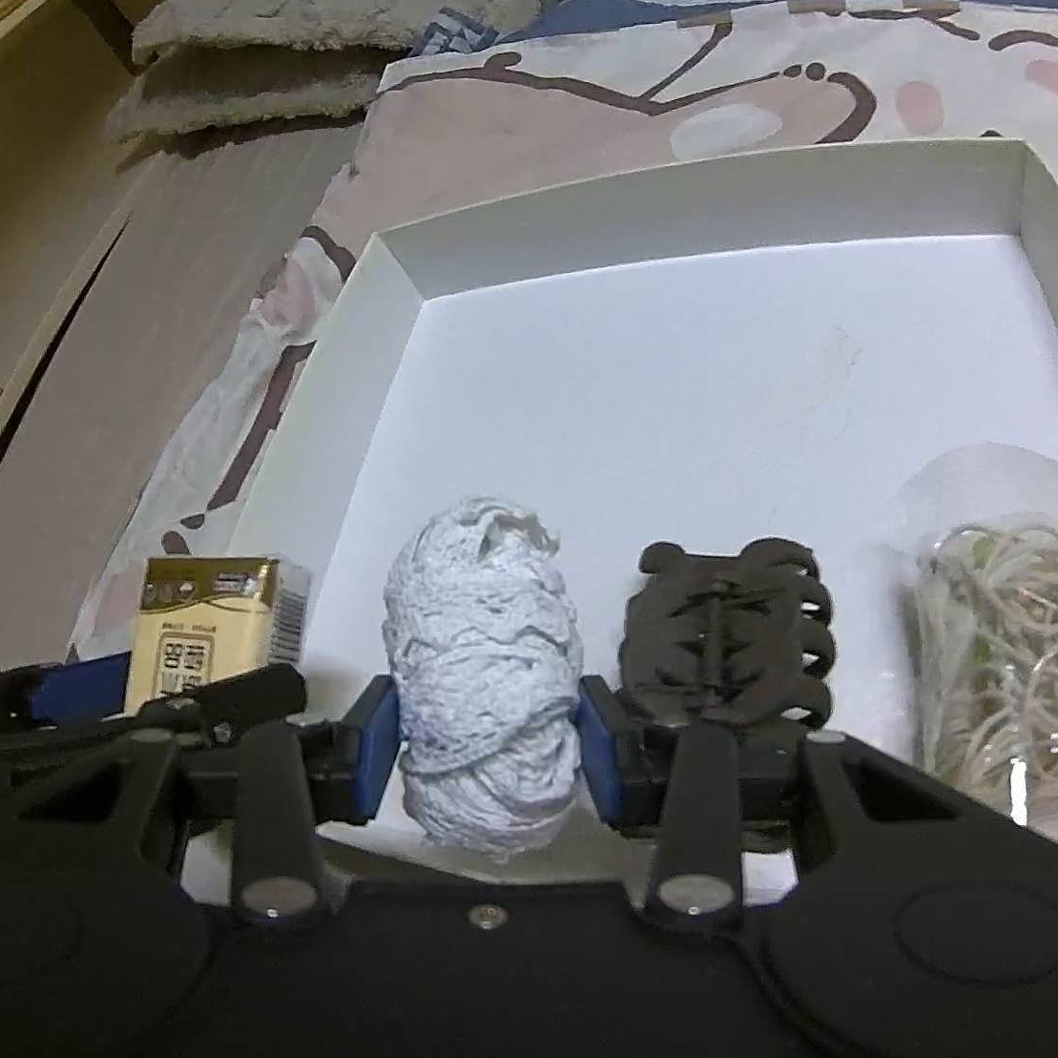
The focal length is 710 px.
required jaw opening for the white yarn ball @ (484, 656)	0.03 m.
proximity winner the tray @ (717, 170) vs the white yarn ball @ (484, 656)	The white yarn ball.
